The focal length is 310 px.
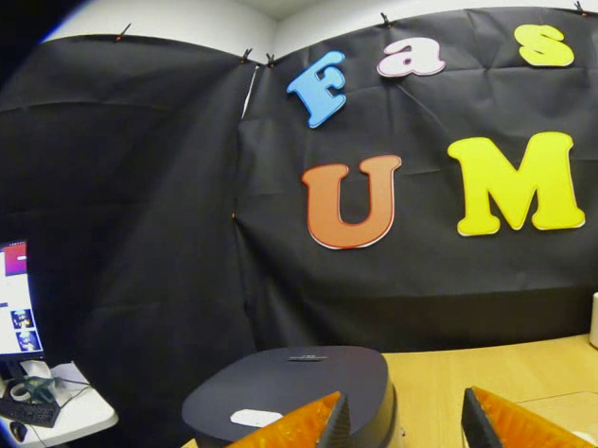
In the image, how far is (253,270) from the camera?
3.204 ft

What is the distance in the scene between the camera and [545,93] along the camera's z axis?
52.3 centimetres

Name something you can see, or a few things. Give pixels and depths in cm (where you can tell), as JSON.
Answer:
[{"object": "rice cooker", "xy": [322, 381], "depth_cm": 25.5}, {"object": "clear container", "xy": [571, 415]}]

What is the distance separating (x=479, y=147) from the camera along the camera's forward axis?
0.63 meters

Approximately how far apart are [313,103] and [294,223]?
469mm

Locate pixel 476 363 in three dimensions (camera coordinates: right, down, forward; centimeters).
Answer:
(37.5, 35.3, 50.9)

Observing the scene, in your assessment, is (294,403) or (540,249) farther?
(540,249)

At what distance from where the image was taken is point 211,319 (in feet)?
2.97

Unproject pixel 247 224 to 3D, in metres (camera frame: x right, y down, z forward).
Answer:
(-0.171, -0.002, 0.978)

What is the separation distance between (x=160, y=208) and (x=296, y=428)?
3.045 feet

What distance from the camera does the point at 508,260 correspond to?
57.0cm

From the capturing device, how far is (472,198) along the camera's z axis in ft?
2.09

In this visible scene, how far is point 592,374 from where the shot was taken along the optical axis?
27.5 cm

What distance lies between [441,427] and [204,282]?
0.81 meters

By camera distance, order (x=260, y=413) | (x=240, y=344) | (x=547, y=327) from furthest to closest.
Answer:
(x=240, y=344) → (x=547, y=327) → (x=260, y=413)

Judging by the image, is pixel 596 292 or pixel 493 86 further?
pixel 493 86

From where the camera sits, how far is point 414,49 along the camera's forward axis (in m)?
0.78

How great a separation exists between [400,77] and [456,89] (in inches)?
7.29
